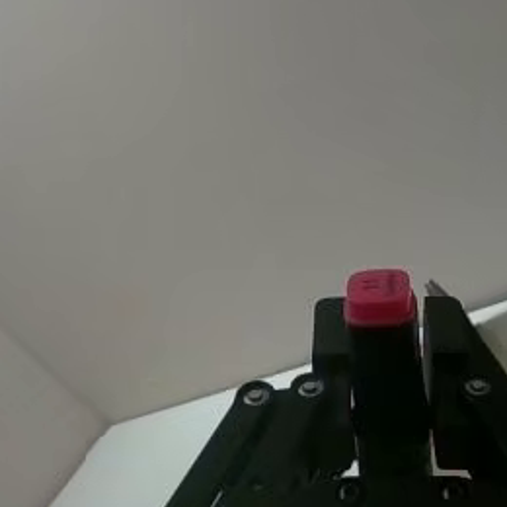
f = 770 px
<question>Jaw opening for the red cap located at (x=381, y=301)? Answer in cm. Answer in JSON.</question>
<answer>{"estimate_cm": 1.3}</answer>
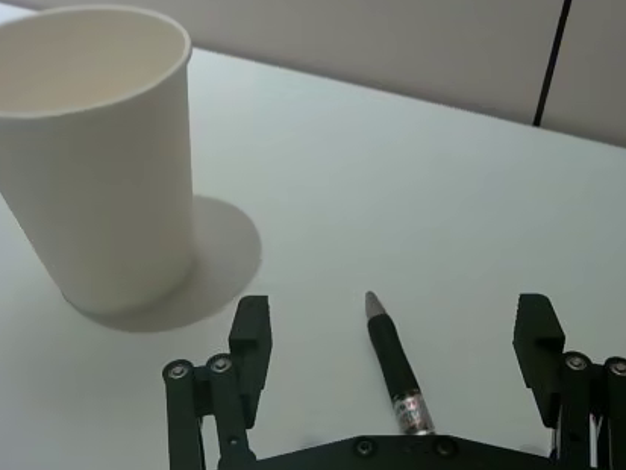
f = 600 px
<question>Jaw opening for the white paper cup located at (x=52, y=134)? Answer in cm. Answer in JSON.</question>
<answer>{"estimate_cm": 7.9}</answer>
